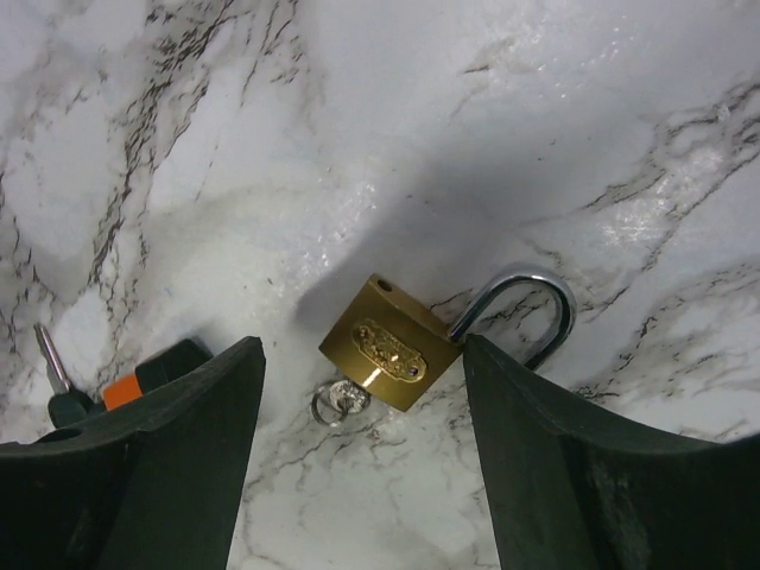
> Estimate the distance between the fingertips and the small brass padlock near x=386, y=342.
Looks like 1.0 cm.
